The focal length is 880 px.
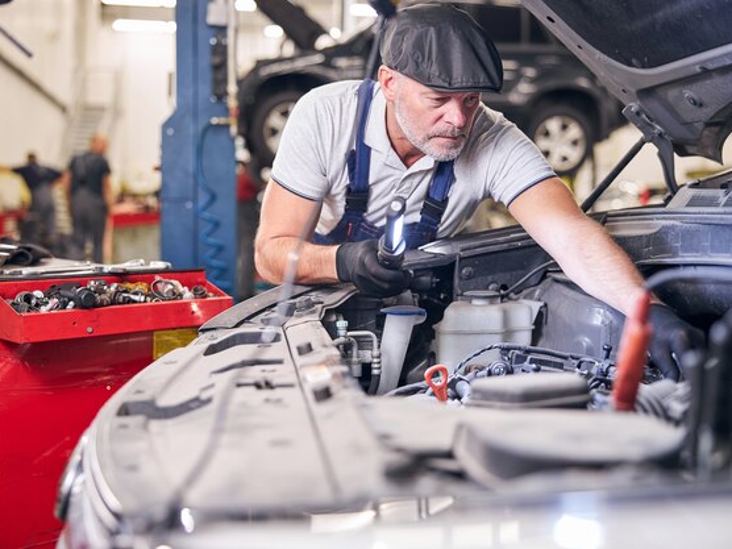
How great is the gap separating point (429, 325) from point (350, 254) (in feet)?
1.07

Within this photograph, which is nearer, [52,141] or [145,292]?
[145,292]

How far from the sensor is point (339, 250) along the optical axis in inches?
80.7

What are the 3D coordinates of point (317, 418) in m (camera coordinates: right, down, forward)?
(-0.06, 0.18, 1.10)

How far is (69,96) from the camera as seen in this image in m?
15.4

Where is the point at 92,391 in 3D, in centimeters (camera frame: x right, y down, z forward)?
(-75, 32, 242)

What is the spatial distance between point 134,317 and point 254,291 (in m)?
4.22

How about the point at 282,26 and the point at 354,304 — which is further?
the point at 282,26

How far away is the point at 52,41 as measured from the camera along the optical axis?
13578 mm

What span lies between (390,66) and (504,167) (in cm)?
40

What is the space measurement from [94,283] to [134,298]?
0.12 meters

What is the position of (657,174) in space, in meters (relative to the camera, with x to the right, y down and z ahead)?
(3.93, -1.35, 11.91)

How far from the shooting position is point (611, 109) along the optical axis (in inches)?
313

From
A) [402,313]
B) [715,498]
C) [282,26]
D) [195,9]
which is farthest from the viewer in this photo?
[282,26]

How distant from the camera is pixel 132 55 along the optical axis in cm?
1655

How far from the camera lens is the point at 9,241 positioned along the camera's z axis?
3.21 meters

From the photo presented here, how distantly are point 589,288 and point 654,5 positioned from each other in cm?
63

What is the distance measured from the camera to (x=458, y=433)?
3.31 ft

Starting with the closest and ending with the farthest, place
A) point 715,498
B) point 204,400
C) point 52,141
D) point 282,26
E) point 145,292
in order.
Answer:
1. point 715,498
2. point 204,400
3. point 145,292
4. point 282,26
5. point 52,141

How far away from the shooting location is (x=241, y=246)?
22.8 feet

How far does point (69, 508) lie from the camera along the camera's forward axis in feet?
3.67

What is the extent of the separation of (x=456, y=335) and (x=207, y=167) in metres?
2.63

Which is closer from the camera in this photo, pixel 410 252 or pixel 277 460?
pixel 277 460
